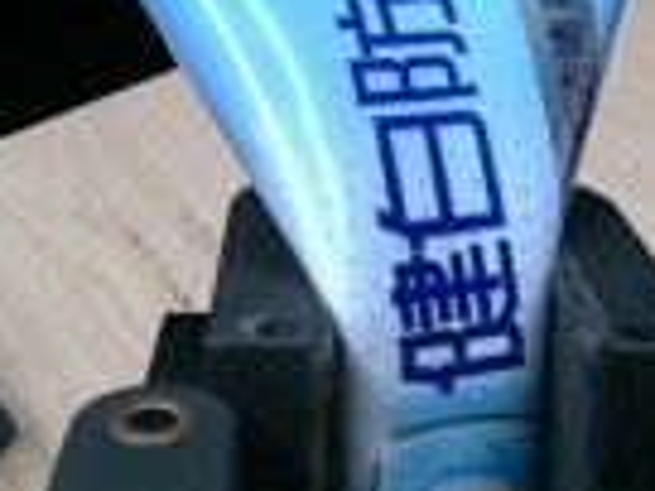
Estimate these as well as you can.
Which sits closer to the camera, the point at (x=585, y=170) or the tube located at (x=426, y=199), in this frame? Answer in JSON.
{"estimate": "tube located at (x=426, y=199)"}
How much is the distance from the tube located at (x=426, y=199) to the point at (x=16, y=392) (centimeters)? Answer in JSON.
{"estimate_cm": 33.2}
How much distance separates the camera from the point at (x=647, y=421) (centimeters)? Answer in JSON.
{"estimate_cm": 7.3}
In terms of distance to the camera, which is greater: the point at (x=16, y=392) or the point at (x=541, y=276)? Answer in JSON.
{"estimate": "point at (x=16, y=392)"}
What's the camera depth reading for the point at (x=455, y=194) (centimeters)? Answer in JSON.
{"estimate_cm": 8.2}
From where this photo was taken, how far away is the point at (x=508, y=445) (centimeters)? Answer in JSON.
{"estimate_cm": 8.2}
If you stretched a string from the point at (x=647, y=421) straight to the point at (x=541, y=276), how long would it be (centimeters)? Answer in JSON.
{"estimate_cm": 1.4}
